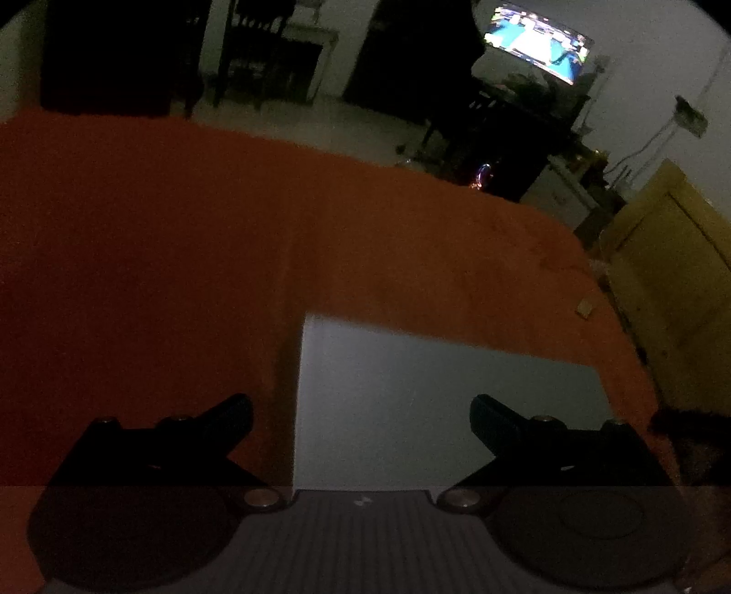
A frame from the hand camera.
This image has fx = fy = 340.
Query: please estimate depth for the surface at (287, 155)
a: 110.6 centimetres b: 66.1 centimetres
Result: b
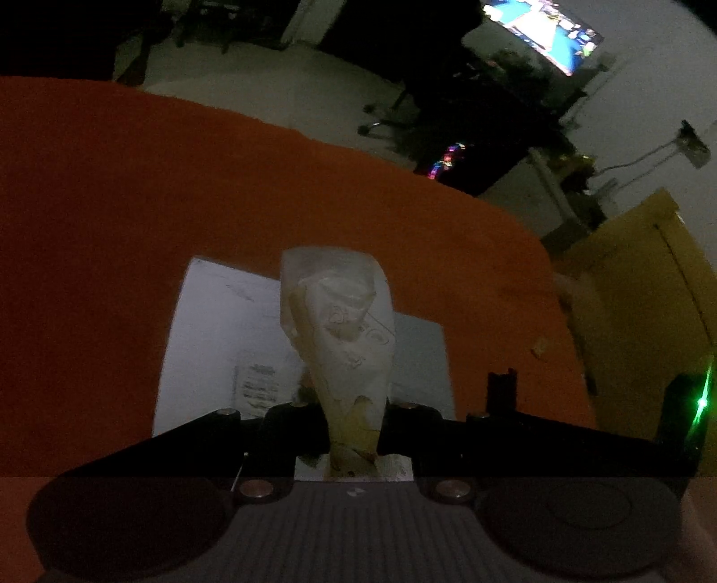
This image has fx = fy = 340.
Query: please estimate depth for the surface at (269, 92)
a: 214.8 centimetres b: 100.3 centimetres c: 146.8 centimetres d: 68.6 centimetres
Result: c
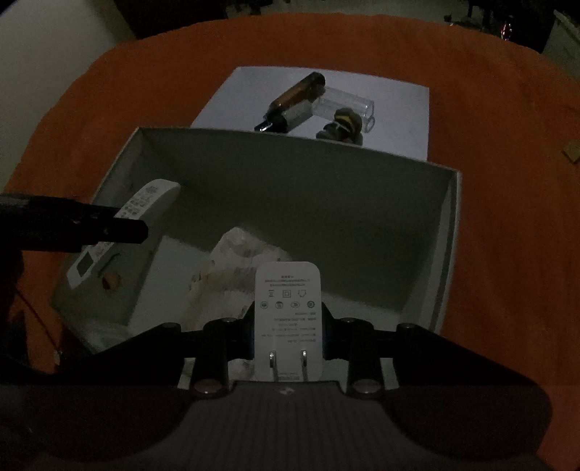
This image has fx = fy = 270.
Query: please estimate depth for the surface at (192, 173)
a: 11.5 centimetres b: 54.8 centimetres c: 19.4 centimetres d: 32.6 centimetres
Result: d
